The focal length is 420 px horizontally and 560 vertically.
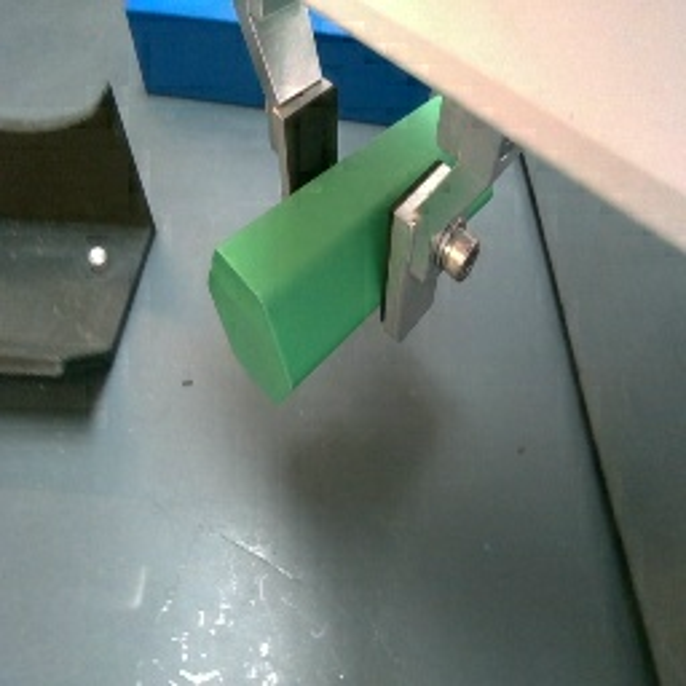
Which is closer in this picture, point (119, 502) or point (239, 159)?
point (119, 502)

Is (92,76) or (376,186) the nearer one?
(376,186)

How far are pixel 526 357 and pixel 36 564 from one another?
0.248m

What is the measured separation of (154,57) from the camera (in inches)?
12.60

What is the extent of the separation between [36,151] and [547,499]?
298 millimetres

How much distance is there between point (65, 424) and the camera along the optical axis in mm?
207

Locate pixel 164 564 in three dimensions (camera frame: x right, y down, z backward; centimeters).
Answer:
(-7.3, 7.1, -17.8)

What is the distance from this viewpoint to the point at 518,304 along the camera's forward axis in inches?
9.71

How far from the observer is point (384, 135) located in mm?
139

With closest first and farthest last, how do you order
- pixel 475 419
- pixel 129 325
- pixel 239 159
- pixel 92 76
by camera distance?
pixel 475 419 < pixel 129 325 < pixel 239 159 < pixel 92 76

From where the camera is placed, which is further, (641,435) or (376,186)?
(641,435)

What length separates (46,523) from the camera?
0.185m

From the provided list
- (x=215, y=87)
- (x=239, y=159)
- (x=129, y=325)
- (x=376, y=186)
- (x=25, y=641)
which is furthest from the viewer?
(x=215, y=87)

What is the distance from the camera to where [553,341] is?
234 millimetres

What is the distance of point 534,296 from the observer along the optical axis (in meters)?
0.250

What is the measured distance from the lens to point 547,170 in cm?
28.1

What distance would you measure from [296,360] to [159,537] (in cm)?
11.2

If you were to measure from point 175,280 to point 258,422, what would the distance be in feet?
0.300

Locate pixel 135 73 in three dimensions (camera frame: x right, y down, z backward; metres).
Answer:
(-0.171, -0.173, -0.354)

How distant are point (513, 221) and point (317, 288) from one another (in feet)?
0.696

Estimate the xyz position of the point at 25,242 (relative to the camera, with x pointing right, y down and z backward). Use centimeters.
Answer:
(-18.9, -4.6, -25.2)

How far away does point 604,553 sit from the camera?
0.183 meters

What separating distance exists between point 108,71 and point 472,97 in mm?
391
